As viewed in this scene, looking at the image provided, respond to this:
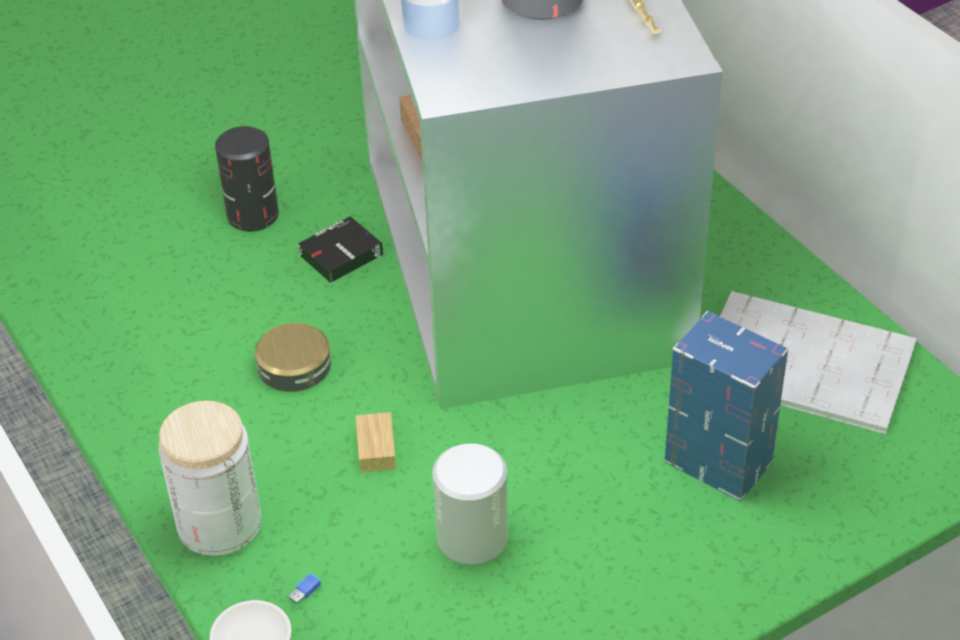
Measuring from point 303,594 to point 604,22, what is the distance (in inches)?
25.79

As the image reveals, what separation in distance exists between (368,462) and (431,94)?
418mm

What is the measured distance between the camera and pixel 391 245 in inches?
82.35

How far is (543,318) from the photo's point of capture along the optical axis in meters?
1.828

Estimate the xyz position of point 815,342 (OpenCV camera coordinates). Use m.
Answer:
(0.385, 0.026, 1.937)

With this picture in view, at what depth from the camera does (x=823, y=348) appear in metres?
1.930

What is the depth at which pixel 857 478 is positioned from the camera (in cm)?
180.2

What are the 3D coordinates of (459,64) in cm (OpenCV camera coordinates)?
(-2.0, -25.3, 167.1)

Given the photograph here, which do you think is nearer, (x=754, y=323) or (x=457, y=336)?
(x=457, y=336)

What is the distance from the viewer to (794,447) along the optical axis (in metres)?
1.836

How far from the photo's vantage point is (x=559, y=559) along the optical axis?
173.3 centimetres

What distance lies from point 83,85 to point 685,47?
101.2 centimetres

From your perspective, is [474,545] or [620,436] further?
[620,436]

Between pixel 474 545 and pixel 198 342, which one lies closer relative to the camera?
pixel 474 545

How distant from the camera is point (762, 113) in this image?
2.129 metres

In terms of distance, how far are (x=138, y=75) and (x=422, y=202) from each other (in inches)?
28.30

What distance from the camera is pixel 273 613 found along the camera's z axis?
167.9 centimetres
